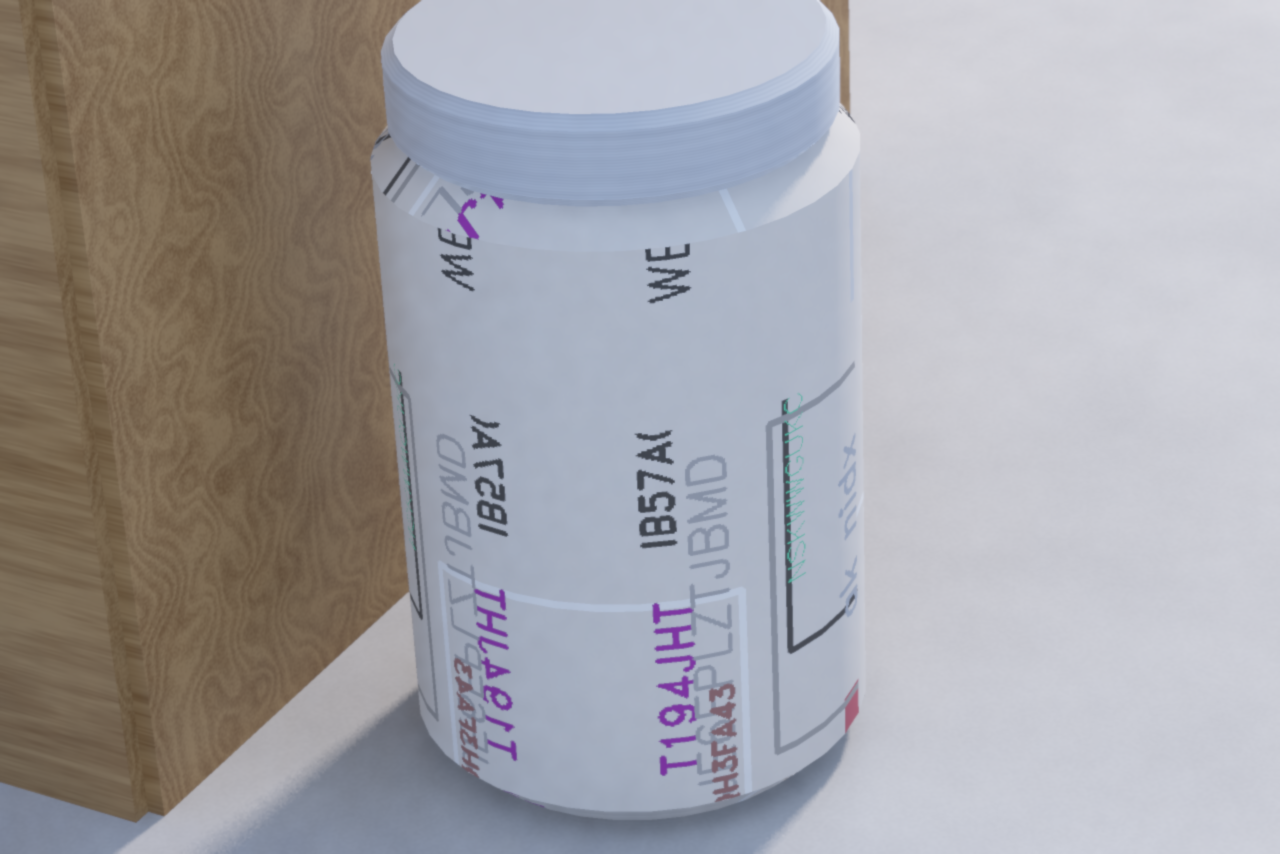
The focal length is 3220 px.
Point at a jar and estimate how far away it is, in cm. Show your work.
Position in the image: (626, 392)
Edge pixels: (393, 411), (862, 406)
Size in pixels = √((862 − 393)² + (411 − 406)²) = 469 px
Actual size ≈ 7.6 cm
Distance = focal length × actual size ÷ size in pixels = 3220 × 7.6 ÷ 469 = 52.2 cm
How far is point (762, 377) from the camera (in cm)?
49.6
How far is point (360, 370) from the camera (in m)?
0.571
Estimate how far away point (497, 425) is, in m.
0.499
